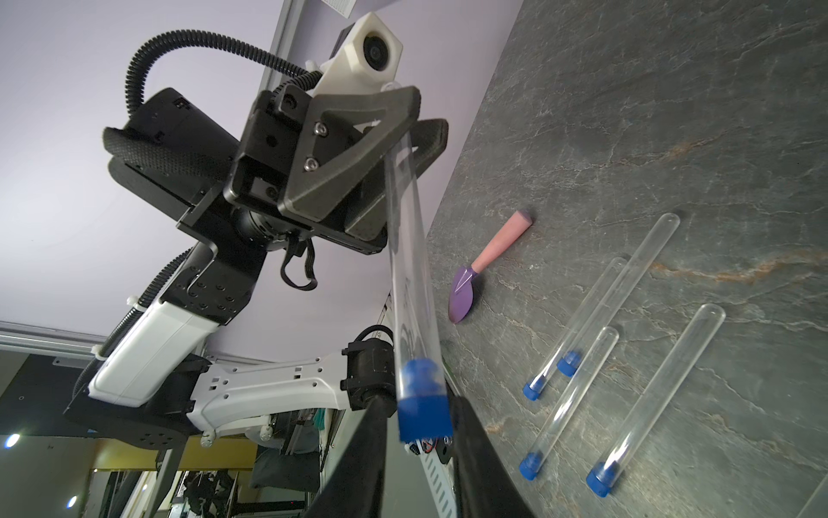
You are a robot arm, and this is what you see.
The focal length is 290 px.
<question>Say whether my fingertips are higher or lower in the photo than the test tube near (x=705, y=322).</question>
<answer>Lower.</answer>
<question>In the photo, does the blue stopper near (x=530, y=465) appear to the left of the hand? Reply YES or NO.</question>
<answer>NO.</answer>
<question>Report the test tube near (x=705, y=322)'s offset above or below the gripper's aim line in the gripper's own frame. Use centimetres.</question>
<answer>4.5 centimetres down.</answer>
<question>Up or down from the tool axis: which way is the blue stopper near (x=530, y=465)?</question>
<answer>Down.</answer>
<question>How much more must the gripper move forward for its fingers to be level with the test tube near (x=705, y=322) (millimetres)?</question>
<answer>101 millimetres.</answer>
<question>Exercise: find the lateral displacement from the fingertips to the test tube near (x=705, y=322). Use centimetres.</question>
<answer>20.3 centimetres right.</answer>
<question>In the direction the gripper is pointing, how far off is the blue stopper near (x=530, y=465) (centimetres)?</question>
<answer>10.3 centimetres.</answer>
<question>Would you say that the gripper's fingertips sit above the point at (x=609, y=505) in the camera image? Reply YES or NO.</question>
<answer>YES.</answer>
